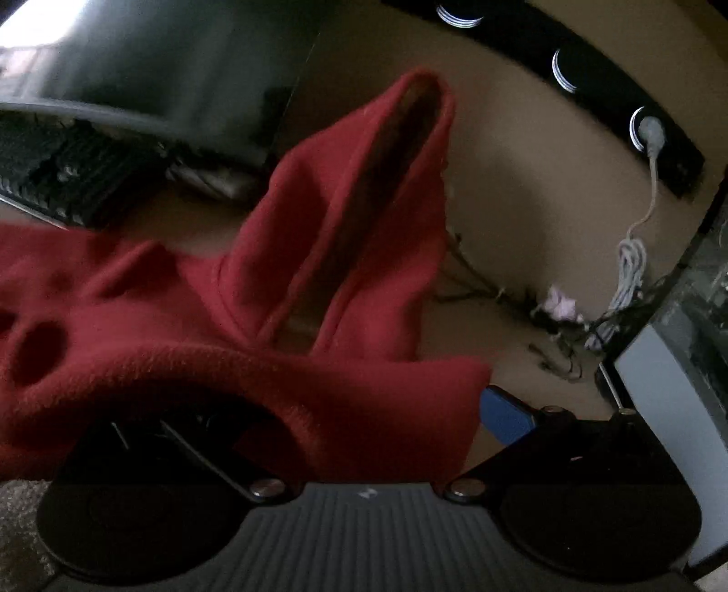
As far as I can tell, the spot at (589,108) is 0.273 m from the camera.
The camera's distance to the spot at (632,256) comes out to 0.343 m.
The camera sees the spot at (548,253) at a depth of 0.379 m.
